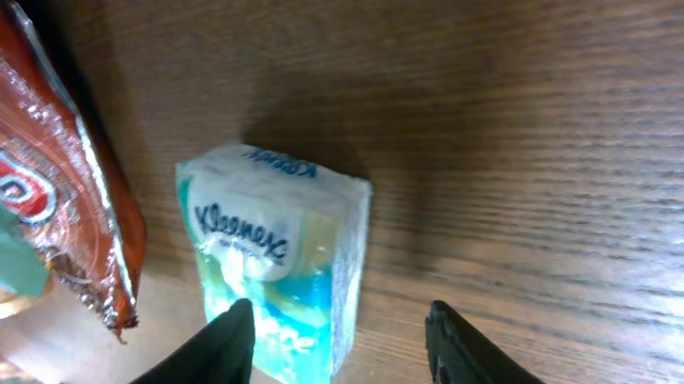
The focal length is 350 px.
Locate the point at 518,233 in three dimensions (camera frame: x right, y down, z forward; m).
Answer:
(0.046, 0.011, 0.089)

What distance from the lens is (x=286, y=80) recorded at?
99mm

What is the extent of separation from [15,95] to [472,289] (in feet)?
0.54

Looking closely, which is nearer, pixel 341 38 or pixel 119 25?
pixel 341 38

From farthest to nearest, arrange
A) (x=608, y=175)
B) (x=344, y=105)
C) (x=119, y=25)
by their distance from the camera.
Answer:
(x=119, y=25), (x=344, y=105), (x=608, y=175)

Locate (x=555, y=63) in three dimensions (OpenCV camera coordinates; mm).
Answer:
(44, -26, 69)

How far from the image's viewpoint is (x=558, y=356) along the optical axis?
100 millimetres

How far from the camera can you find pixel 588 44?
6.6cm

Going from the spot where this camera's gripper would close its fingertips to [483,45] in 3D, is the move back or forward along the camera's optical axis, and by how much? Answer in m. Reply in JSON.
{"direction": "back", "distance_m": 0.022}

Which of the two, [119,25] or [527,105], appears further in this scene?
[119,25]

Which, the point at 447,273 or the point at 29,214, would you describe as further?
the point at 29,214

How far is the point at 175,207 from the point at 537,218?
14.0cm

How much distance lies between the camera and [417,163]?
0.09m

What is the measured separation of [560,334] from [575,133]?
0.06 m

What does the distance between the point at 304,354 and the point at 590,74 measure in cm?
9.8

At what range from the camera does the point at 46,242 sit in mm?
152

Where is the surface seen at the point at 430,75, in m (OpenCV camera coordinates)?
(0.021, -0.027, 0.081)

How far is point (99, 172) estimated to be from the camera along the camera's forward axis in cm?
14.3

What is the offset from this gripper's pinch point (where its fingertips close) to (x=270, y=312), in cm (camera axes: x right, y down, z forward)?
(-1.9, -0.1, 0.2)

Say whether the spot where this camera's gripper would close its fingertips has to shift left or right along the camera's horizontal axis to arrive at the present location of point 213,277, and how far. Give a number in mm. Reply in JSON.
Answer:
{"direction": "left", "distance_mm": 39}

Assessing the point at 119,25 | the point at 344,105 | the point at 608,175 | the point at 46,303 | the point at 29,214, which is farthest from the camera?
the point at 46,303

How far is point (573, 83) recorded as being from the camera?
0.228 ft

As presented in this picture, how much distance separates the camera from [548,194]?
3.20 inches

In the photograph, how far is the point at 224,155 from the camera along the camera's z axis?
0.10 m

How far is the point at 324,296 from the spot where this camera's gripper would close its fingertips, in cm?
0.9

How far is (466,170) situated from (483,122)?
1.3 centimetres

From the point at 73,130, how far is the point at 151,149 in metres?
0.03
